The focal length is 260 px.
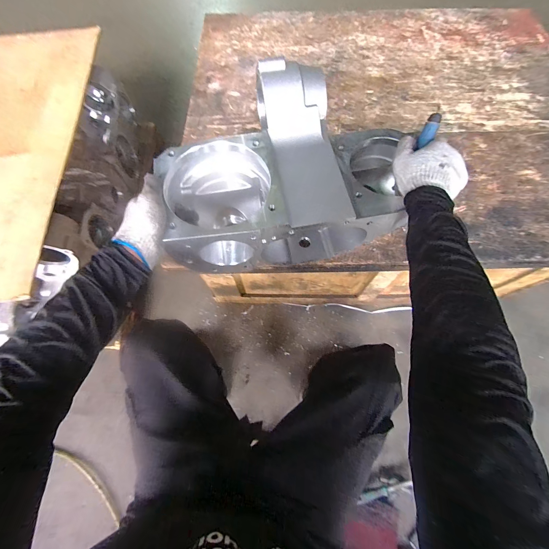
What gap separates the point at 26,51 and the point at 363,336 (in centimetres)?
145.3

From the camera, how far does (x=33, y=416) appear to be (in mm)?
792

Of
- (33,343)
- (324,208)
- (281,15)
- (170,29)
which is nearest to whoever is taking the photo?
(33,343)

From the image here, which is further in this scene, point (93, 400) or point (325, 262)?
point (93, 400)

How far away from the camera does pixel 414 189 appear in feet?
1.212

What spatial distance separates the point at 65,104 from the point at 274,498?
109.6 centimetres

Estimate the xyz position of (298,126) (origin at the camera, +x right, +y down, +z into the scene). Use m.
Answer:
(0.039, -0.244, 0.432)

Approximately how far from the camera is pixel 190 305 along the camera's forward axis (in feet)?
3.290

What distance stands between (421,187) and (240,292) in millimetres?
665

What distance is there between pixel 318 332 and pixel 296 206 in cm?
63.5

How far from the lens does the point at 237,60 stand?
773mm

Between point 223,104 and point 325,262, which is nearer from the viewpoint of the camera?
point 325,262

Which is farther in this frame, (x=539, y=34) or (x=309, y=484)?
(x=539, y=34)

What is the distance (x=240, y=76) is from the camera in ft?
2.446

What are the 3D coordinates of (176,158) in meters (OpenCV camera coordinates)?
(-0.155, -0.183, 0.413)

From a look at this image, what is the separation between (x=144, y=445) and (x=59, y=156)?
74.3 centimetres

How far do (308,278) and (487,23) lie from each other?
961 mm

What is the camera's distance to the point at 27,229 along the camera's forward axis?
1.995 ft

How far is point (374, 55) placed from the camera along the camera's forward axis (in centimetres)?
76.2

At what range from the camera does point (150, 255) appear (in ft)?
1.139

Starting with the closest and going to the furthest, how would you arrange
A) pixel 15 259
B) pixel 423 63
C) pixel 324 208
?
pixel 324 208 → pixel 15 259 → pixel 423 63

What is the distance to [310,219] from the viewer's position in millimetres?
388

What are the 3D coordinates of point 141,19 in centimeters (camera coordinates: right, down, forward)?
(-87.7, -167.8, 171.7)
